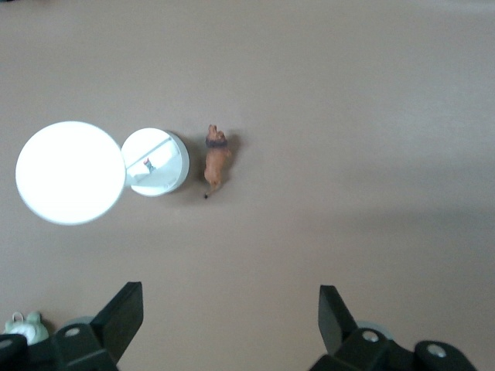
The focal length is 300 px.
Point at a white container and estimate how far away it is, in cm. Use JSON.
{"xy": [157, 162], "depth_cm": 53.2}
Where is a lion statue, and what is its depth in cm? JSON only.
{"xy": [216, 161], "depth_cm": 48.4}
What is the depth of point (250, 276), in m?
0.554
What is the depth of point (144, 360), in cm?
60.6
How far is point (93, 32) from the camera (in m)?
0.550
